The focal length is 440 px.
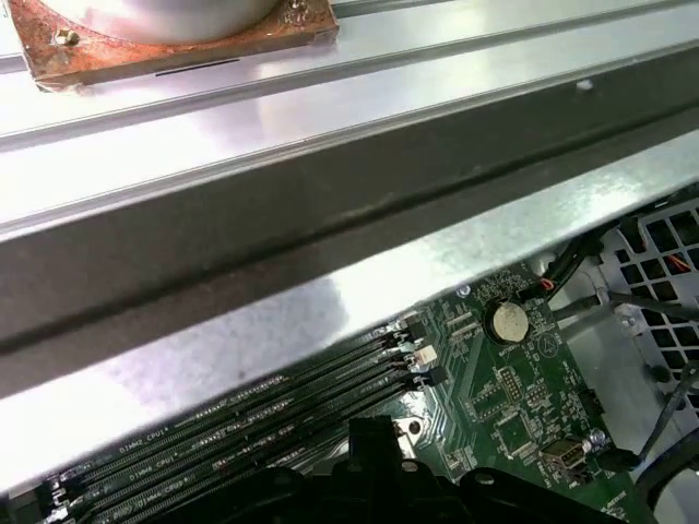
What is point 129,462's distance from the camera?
0.16 meters

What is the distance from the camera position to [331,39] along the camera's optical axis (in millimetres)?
250

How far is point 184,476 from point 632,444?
23.3 cm

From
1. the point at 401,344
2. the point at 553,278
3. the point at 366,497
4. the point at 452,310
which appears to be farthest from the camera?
the point at 553,278

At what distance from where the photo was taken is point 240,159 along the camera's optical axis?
22.0 centimetres

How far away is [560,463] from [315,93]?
0.23 m

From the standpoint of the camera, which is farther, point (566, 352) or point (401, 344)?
point (566, 352)

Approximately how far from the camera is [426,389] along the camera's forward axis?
198 mm

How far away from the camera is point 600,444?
21.5 centimetres

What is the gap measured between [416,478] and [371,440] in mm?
25

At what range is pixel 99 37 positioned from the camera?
208mm

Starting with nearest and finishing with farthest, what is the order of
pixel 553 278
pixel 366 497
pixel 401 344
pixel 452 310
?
pixel 366 497, pixel 401 344, pixel 452 310, pixel 553 278

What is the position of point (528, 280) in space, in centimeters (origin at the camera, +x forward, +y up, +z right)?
(22.7, -0.7, 9.5)

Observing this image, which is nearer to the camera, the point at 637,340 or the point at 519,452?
the point at 519,452

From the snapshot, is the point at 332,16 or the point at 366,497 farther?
the point at 332,16

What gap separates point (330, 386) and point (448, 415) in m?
0.06

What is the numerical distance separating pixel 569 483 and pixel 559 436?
22 millimetres

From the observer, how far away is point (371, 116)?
9.69 inches

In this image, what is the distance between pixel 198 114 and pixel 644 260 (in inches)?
9.96

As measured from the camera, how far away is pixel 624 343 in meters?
0.25

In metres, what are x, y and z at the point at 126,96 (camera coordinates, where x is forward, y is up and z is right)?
(0.213, 0.084, -0.110)

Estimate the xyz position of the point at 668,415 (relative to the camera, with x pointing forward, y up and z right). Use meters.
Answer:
(0.176, -0.061, 0.132)

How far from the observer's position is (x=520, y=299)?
0.22 m
